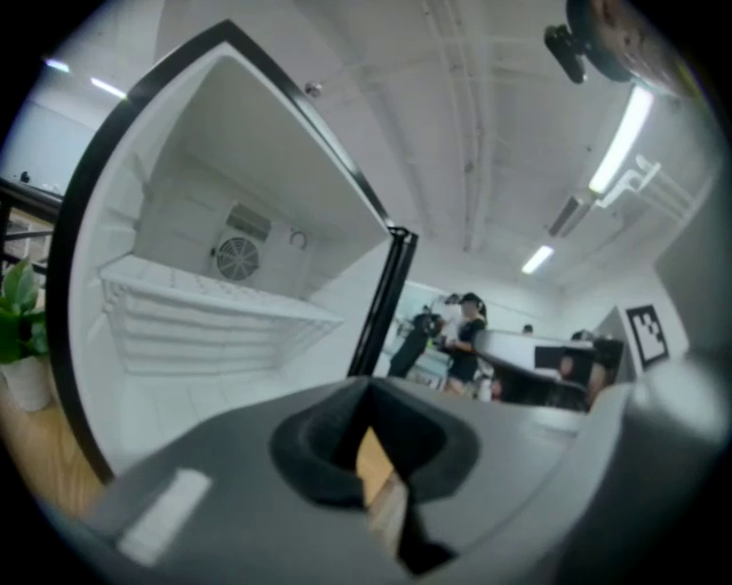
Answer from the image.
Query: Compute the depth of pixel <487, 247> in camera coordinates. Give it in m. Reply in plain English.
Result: Around 3.86 metres.
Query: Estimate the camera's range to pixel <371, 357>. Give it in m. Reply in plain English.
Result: It's 0.34 metres away.
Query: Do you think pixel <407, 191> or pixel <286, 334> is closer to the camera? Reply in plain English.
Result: Pretty sure it's pixel <286, 334>.
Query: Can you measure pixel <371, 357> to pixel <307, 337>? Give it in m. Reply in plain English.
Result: Looks like 0.16 metres.
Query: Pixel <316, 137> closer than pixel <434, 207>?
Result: Yep
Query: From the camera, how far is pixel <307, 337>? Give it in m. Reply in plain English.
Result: Around 0.38 metres.
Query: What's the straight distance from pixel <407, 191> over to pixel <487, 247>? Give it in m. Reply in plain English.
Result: Around 2.56 metres, point to point.
